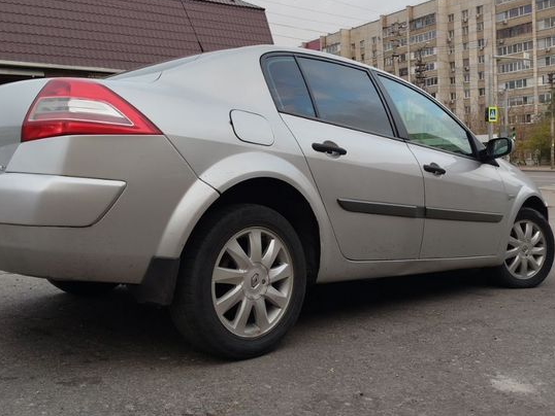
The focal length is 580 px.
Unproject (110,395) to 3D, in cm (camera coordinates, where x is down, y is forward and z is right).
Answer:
(74, 229, -65)

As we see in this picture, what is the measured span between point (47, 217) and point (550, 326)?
284cm

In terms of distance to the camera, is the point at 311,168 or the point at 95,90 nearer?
the point at 95,90

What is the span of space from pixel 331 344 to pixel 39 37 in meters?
15.5

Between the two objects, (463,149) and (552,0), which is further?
(552,0)

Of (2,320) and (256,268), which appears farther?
(2,320)

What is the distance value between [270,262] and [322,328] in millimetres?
756

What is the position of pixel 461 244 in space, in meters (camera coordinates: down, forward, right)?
(0.24, 3.98, 1.23)

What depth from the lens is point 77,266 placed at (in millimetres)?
2375

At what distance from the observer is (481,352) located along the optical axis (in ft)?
9.68

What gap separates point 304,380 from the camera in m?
2.52

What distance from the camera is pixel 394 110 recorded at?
12.3ft

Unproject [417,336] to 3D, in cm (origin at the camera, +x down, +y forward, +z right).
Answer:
(69, 322, 75)

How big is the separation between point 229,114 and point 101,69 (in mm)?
15038

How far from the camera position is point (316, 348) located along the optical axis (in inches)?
117

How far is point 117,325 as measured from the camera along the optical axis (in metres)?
3.27

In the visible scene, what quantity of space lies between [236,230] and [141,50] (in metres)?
16.2

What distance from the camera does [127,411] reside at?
2155mm

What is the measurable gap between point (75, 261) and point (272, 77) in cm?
143

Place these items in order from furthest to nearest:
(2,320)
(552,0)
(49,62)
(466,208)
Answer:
1. (552,0)
2. (49,62)
3. (466,208)
4. (2,320)

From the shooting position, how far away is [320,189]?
9.90 ft

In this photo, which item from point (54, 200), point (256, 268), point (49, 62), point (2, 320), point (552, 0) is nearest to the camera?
point (54, 200)

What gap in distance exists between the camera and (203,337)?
8.44 ft
